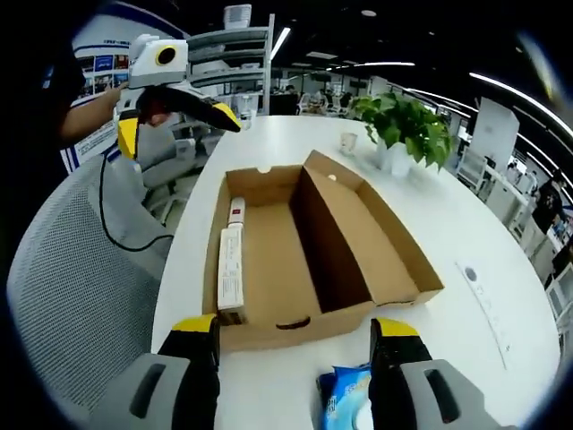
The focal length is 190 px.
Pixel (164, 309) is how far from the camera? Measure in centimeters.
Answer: It's roughly 21.0 cm from the lens.
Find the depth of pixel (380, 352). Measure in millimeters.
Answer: It's roughly 69 mm from the lens.
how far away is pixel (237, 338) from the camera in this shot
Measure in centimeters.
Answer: I'd say 14.6 cm.
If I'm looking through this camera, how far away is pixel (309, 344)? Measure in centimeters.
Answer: Pixel (309, 344) sits about 20.2 cm away.
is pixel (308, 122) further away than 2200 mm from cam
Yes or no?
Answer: no
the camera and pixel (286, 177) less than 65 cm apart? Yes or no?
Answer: yes
